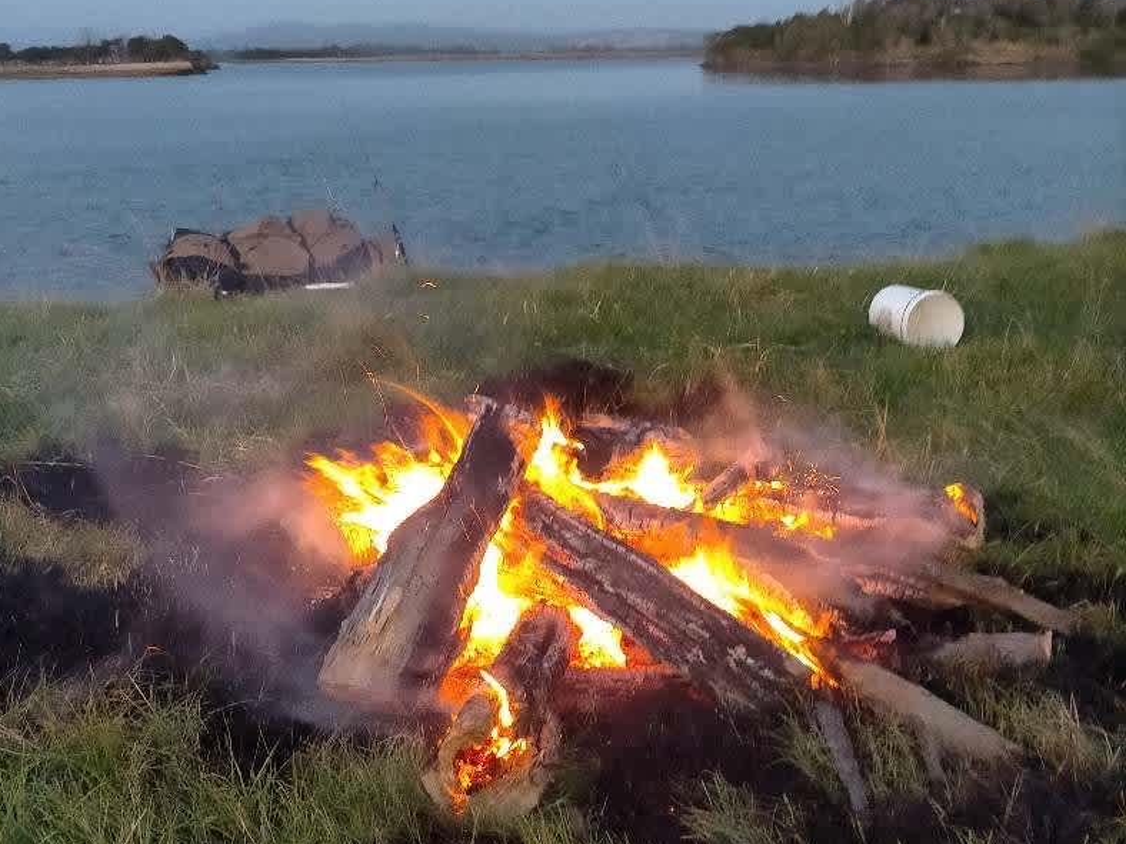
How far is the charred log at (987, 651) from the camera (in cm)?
382.4
